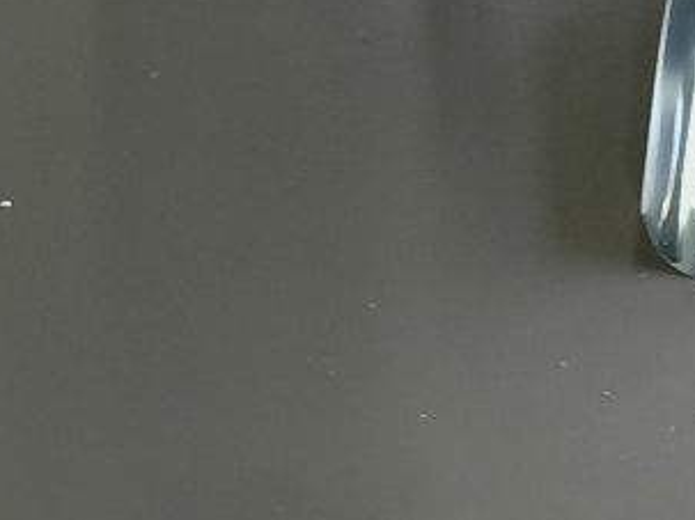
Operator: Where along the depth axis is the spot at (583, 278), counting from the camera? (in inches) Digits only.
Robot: 14.9
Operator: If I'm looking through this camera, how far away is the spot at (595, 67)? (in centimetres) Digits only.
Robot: 38.5
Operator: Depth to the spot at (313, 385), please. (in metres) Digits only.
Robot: 0.387
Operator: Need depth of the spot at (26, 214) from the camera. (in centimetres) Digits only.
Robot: 40.6
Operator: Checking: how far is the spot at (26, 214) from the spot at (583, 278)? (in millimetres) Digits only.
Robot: 204
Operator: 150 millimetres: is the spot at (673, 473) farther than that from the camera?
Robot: yes
